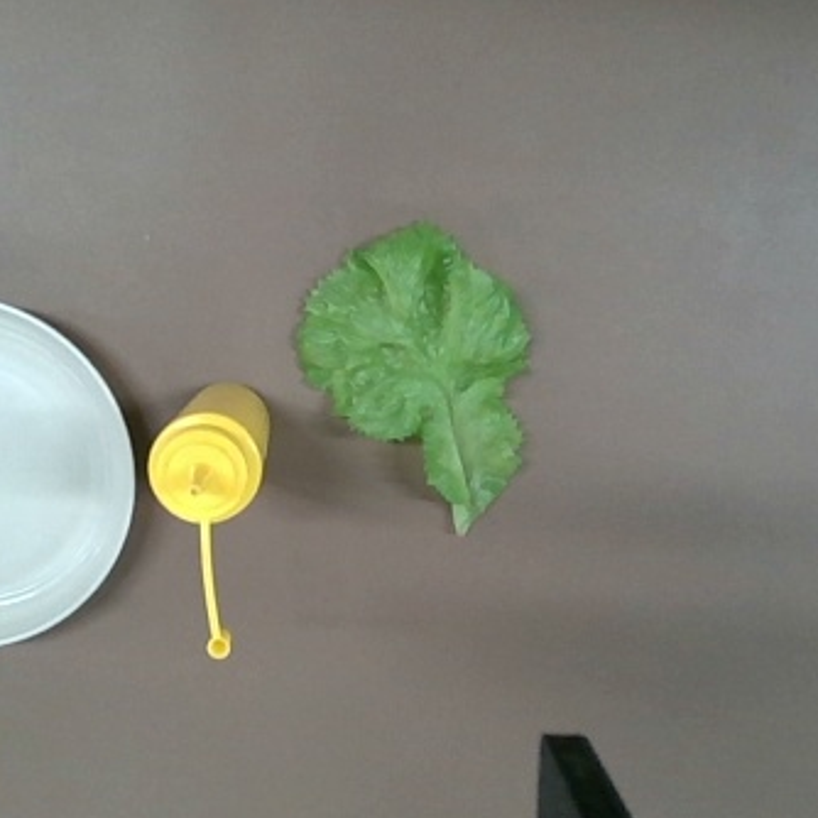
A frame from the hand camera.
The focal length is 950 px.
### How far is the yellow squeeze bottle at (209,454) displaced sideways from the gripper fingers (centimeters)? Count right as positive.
-3.7

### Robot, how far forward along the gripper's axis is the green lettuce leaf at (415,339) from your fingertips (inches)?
14.2

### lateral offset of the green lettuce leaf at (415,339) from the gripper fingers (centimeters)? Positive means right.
5.9

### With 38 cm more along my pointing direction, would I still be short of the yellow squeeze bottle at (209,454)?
no

